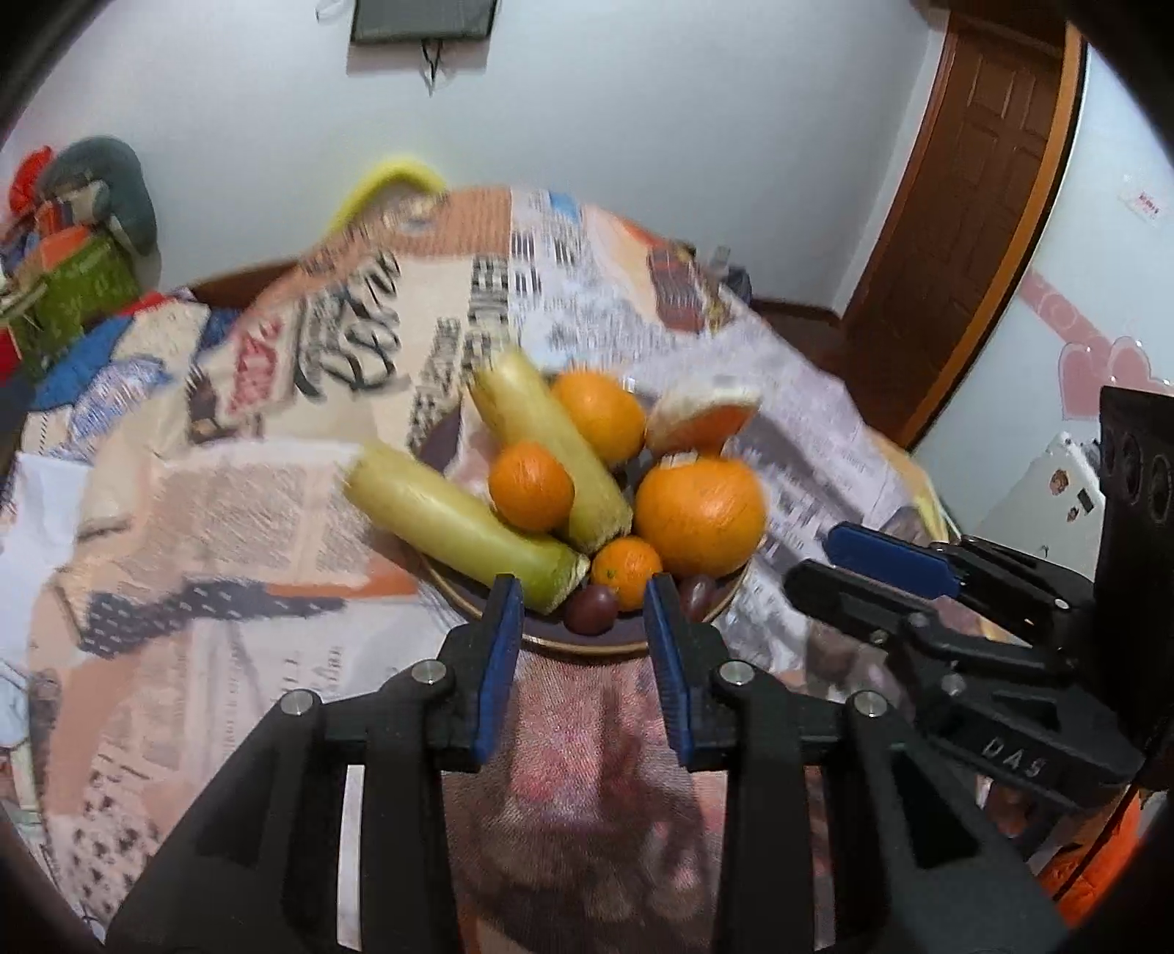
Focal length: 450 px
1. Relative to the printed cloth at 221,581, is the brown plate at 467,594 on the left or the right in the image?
right
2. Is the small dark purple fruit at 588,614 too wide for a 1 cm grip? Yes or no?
Yes
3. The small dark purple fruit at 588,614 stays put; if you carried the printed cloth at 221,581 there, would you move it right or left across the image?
right
